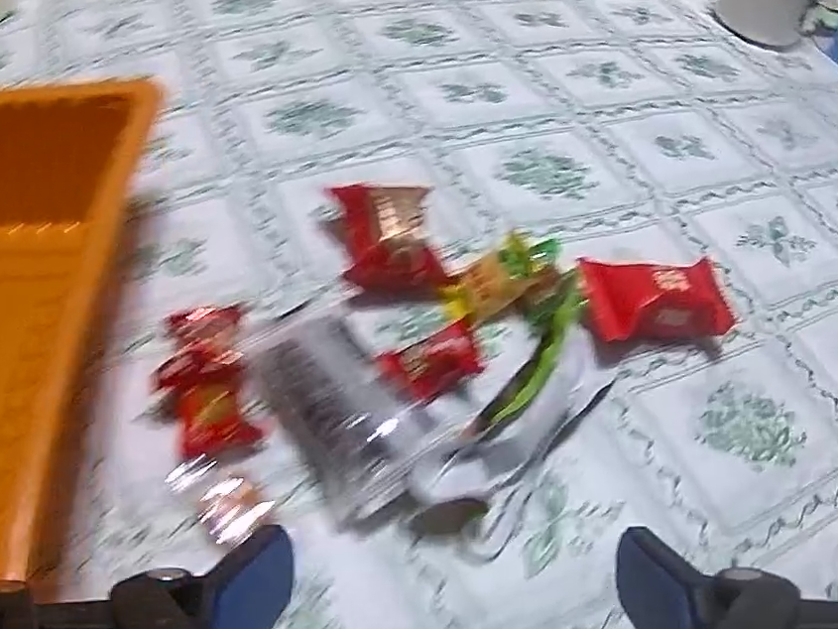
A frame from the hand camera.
In this photo, the way the green-yellow sweet must go, left or right, to reach the silver-and-black wrapper is left.
from the camera's view, the green-yellow sweet is, relative to the red packet, on the left.
Toward the silver-and-black wrapper, the green-yellow sweet must move in the image in this vertical direction: down.
Looking at the image, the silver-and-black wrapper is positioned relative to the red packet in this vertical direction: down.
